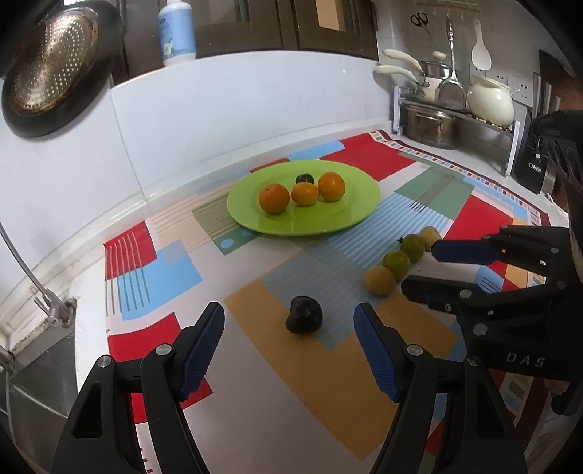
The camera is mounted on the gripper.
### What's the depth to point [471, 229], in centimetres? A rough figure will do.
24 centimetres

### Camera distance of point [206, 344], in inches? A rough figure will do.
3 inches

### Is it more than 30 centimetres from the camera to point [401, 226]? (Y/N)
N

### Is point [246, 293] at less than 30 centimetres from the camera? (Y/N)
Y

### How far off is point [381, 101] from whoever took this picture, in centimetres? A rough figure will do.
54 centimetres

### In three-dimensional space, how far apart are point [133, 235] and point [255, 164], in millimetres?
252 millimetres

